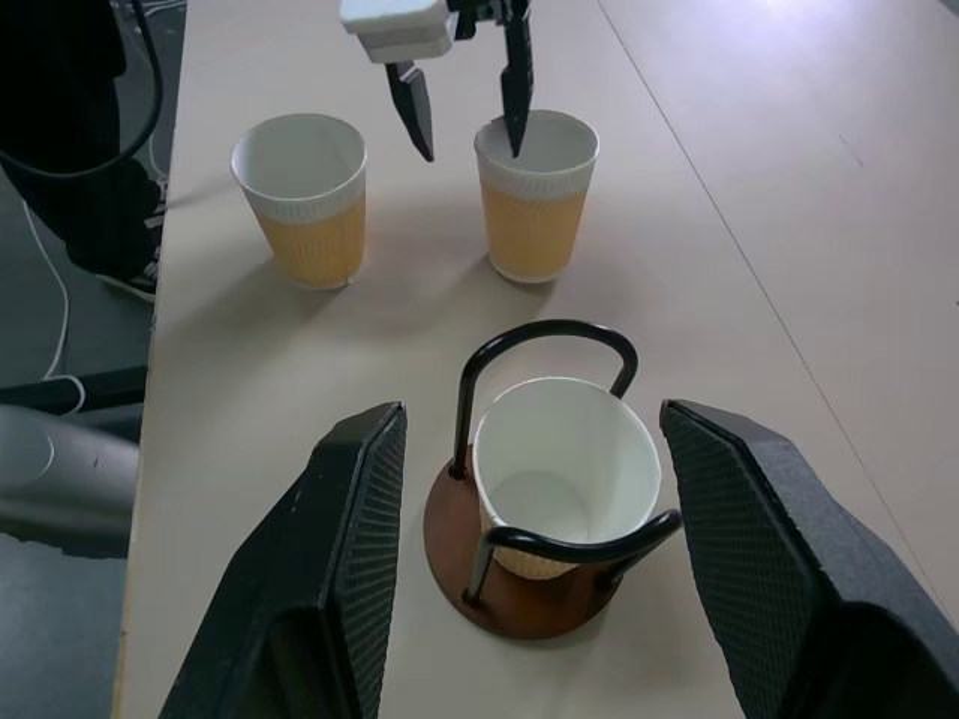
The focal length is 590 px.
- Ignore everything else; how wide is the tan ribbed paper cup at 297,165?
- About 0.063 meters.
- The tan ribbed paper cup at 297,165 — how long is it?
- About 0.099 meters.
